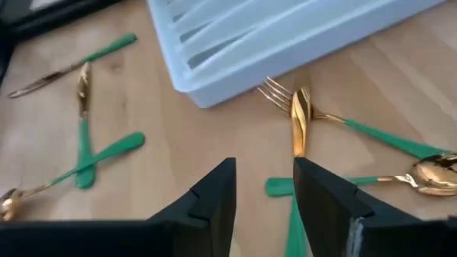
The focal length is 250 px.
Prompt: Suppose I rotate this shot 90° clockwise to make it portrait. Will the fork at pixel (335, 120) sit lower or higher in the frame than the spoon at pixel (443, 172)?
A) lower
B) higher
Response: B) higher

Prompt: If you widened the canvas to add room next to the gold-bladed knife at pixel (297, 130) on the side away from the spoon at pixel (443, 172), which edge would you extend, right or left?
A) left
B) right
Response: A) left

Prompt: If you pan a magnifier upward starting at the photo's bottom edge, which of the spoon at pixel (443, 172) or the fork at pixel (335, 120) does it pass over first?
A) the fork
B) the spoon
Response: B) the spoon

